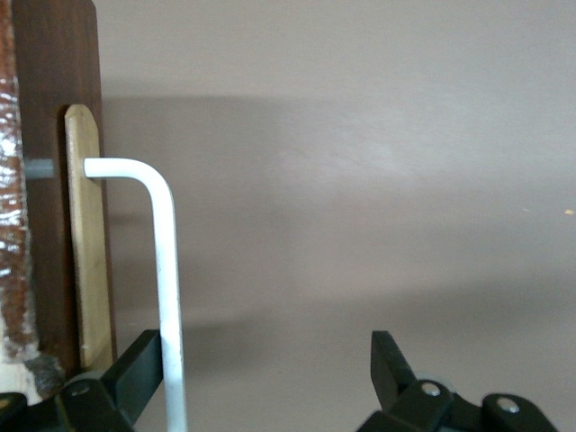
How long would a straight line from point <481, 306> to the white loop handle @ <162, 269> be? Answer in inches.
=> 11.4
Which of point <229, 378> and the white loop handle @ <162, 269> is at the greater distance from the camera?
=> point <229, 378>
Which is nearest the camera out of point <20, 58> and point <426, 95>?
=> point <20, 58>
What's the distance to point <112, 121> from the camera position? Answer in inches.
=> 10.5
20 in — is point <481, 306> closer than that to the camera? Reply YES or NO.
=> YES
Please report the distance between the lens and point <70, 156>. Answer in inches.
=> 5.2
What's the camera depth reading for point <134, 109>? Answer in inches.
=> 10.5
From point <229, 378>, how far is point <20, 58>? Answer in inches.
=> 10.0
